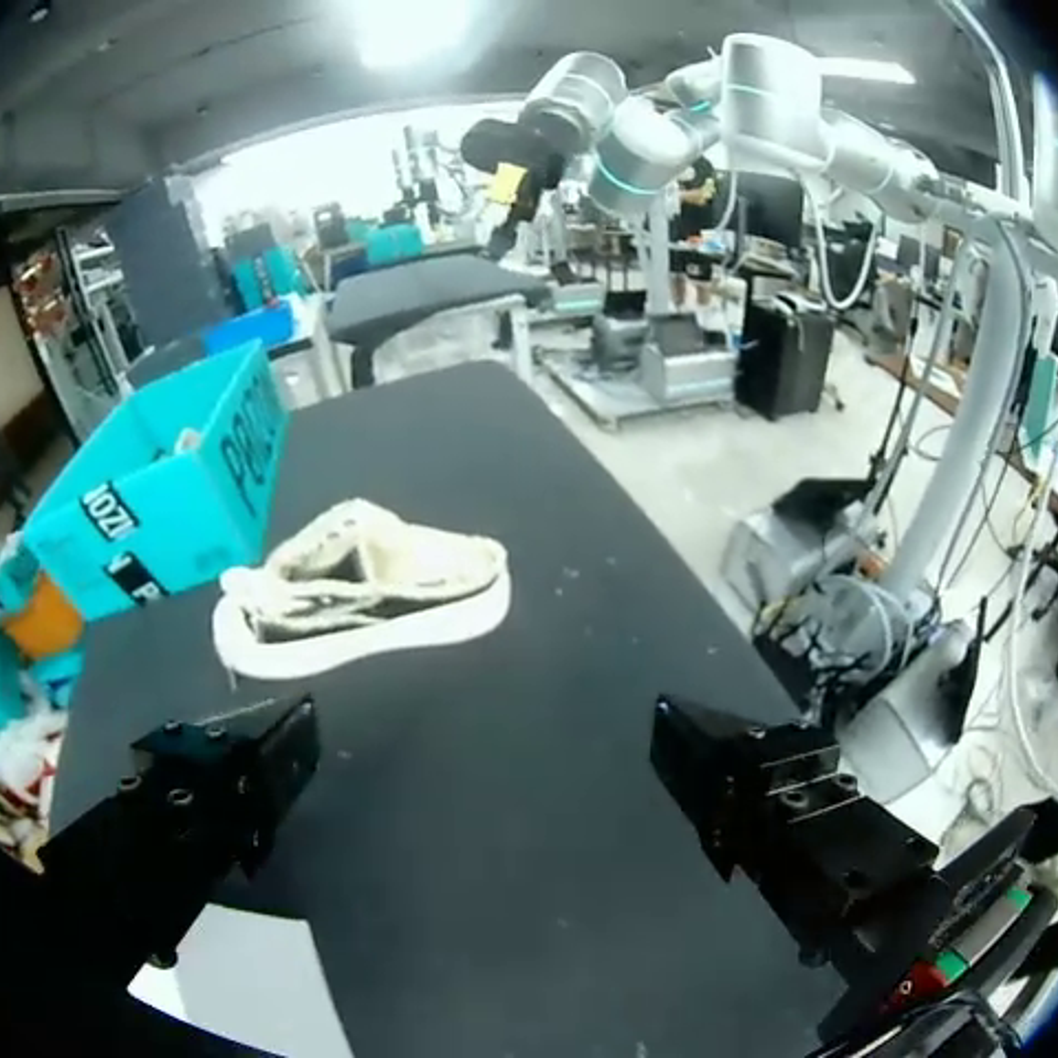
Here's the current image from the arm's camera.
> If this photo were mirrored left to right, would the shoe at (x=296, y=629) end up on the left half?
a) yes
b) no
b
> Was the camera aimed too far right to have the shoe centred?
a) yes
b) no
a
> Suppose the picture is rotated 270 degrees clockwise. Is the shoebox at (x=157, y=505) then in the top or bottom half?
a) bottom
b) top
a
